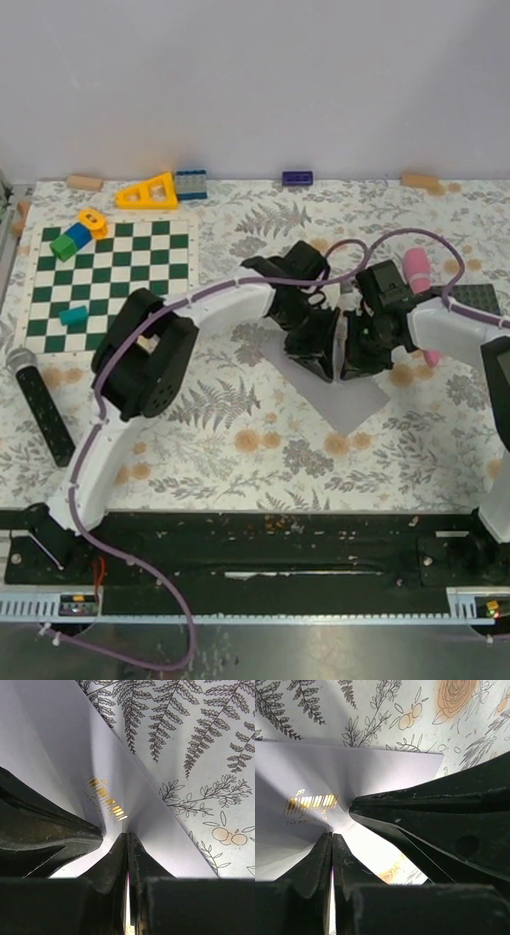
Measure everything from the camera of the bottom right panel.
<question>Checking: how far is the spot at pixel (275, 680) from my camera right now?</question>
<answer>About 8.3 cm.</answer>
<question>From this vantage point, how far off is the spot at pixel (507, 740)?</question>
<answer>About 27.7 cm.</answer>
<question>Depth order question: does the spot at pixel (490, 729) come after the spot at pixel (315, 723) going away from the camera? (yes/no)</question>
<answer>Yes.</answer>
